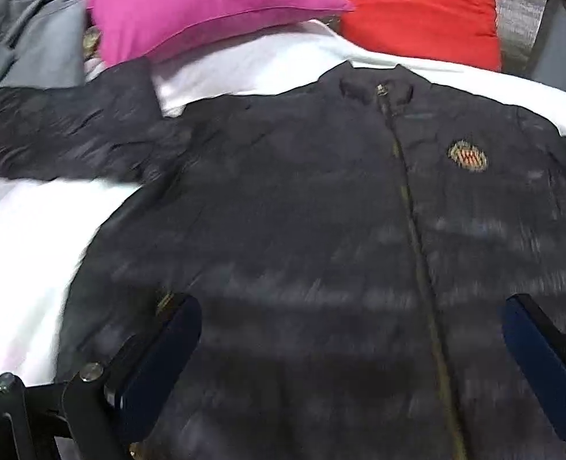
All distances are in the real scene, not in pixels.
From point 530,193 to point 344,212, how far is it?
190 millimetres

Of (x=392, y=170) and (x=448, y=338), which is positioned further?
(x=392, y=170)

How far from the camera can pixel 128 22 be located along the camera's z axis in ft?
1.20

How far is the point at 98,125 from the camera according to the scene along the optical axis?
348 millimetres

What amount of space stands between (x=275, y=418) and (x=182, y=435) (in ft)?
0.17

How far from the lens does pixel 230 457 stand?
152 millimetres

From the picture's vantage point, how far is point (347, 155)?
0.34m

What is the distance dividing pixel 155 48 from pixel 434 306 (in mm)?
428

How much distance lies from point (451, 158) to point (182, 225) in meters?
0.27

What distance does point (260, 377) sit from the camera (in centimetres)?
18.6

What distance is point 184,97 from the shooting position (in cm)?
50.4

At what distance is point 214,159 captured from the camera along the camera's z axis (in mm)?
333

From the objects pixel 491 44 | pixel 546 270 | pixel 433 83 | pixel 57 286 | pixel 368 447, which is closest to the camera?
pixel 368 447

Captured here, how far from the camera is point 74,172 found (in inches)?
13.02

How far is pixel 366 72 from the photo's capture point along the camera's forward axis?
0.48 metres

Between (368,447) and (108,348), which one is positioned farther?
(108,348)

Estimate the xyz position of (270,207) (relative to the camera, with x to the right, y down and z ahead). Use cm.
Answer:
(-1.1, -1.8, 28.9)

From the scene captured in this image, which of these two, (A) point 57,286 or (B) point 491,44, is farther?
(B) point 491,44

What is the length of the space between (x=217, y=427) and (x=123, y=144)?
0.25 meters

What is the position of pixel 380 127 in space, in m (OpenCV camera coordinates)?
(0.107, -0.115, 0.373)

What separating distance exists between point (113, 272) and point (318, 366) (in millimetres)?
153

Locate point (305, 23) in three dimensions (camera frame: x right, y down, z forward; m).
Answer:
(0.028, -0.361, 0.546)

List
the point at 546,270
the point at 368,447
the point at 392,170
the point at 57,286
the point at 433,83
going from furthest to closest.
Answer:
1. the point at 433,83
2. the point at 392,170
3. the point at 57,286
4. the point at 546,270
5. the point at 368,447
